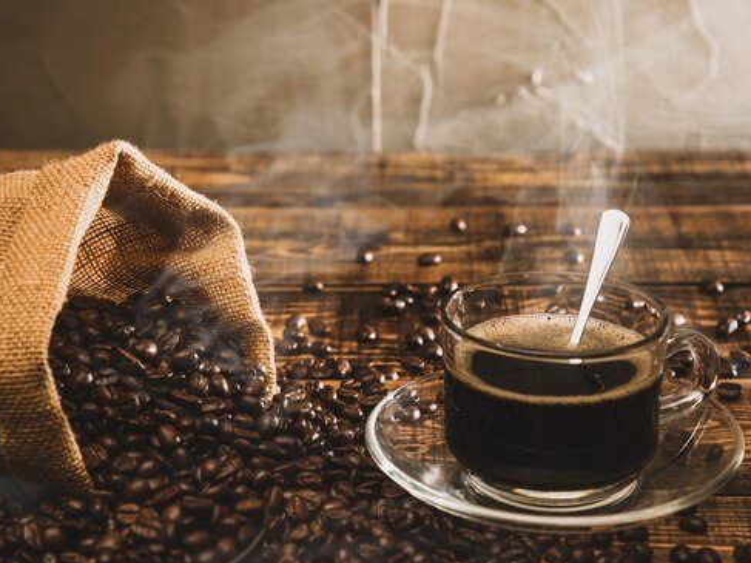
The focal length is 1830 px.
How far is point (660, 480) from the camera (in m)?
0.679
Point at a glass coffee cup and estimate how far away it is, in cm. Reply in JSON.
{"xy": [562, 387], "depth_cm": 64.9}
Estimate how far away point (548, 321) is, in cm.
70.5
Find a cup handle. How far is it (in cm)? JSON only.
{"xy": [699, 372], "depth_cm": 69.8}
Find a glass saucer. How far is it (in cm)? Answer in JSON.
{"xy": [449, 488], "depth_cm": 68.5}
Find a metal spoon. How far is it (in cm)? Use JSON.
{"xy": [600, 264], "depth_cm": 68.9}
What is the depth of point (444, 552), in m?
0.659
